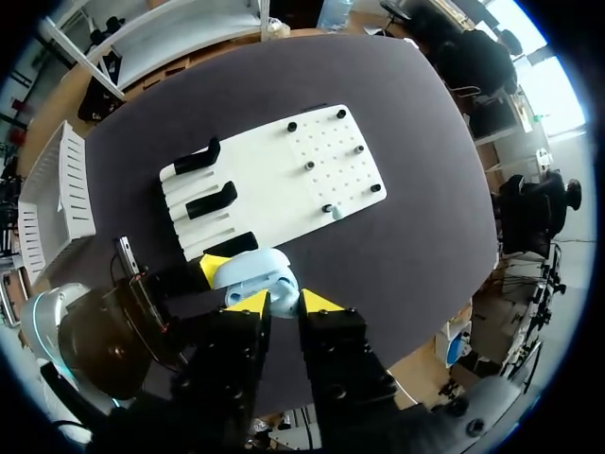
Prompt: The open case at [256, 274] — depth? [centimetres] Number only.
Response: 11

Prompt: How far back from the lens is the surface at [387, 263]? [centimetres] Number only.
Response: 28

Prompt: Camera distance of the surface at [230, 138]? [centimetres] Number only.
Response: 25

